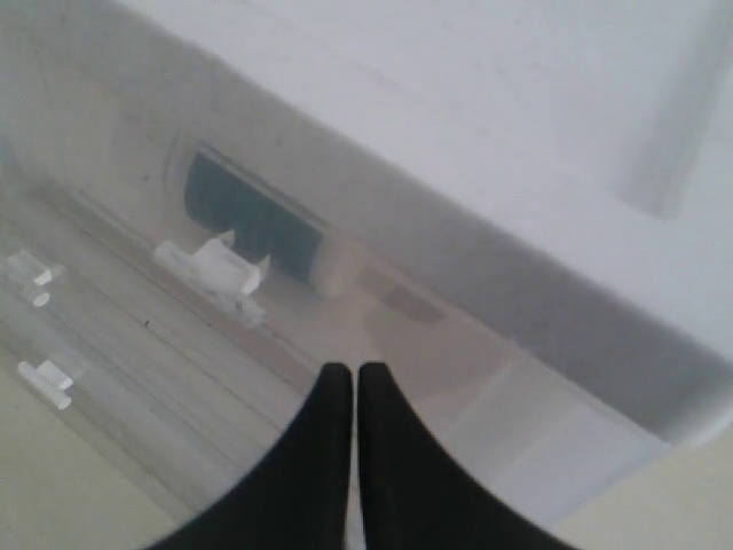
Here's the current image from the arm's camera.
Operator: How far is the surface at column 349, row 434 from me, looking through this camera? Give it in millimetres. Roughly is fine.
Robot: 91
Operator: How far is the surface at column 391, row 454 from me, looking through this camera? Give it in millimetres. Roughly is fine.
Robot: 81
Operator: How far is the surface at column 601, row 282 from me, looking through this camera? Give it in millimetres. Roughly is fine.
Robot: 69
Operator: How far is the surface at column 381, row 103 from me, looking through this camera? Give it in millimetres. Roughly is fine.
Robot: 85
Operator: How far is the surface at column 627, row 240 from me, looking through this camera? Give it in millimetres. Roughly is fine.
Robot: 74
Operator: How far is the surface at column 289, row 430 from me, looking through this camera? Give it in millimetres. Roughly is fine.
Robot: 88
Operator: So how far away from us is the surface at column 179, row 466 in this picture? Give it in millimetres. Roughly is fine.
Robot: 248
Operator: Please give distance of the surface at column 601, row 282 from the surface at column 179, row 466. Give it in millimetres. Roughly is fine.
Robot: 229
